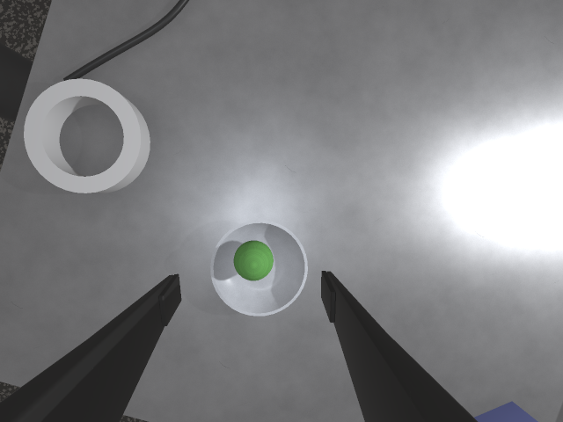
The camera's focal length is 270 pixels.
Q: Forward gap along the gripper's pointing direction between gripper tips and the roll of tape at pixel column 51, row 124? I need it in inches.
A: 6.2 inches in the pointing direction.
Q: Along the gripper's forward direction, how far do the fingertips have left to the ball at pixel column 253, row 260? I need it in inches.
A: Approximately 4.5 inches.
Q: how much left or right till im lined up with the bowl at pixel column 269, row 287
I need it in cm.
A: Roughly 1.0 centimetres to the right.
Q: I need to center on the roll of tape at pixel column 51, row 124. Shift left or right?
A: Left.
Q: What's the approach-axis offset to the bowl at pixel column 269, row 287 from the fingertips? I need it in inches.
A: 5.9 inches from the fingertips.
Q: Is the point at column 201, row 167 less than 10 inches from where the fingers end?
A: yes
